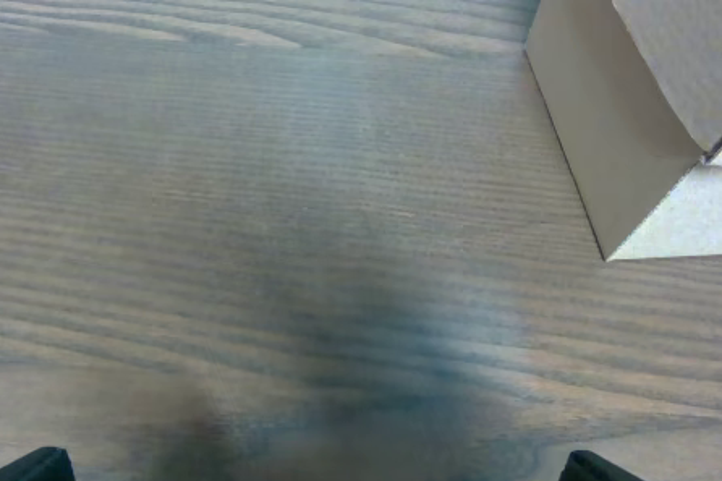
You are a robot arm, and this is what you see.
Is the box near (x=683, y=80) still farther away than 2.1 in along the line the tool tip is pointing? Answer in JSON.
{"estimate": true}
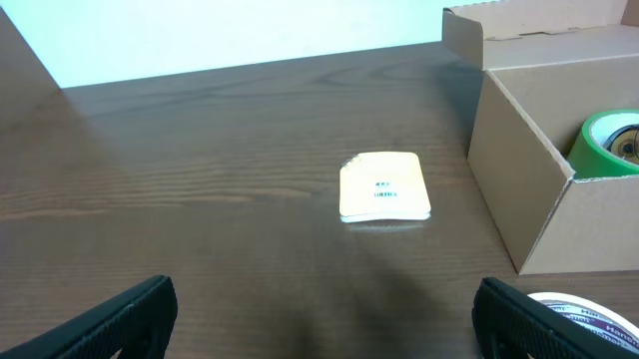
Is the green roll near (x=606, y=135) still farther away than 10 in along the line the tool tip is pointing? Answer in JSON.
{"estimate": false}
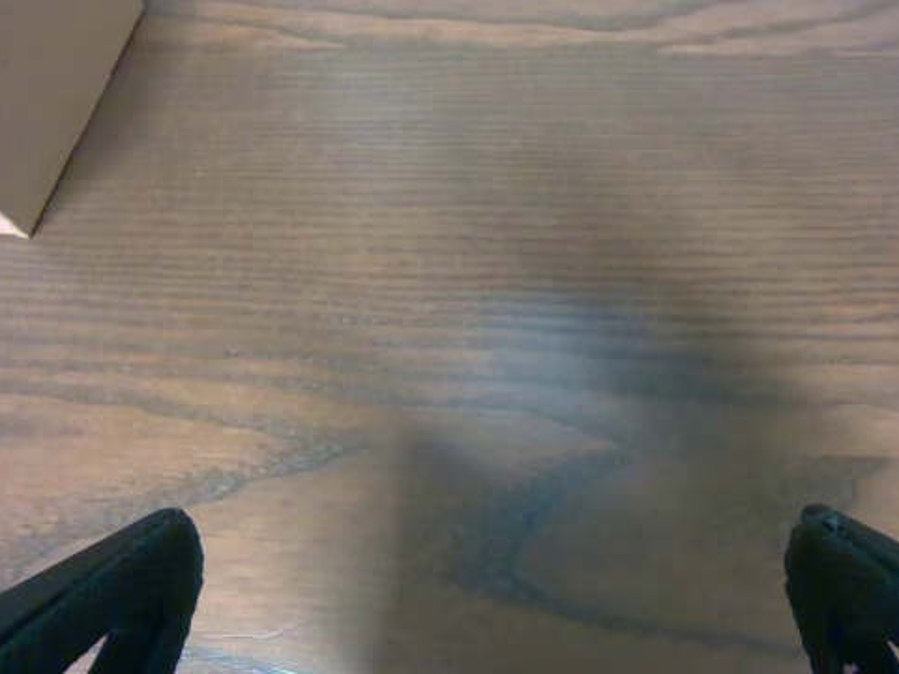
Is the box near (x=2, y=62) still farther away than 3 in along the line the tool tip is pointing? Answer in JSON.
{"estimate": true}
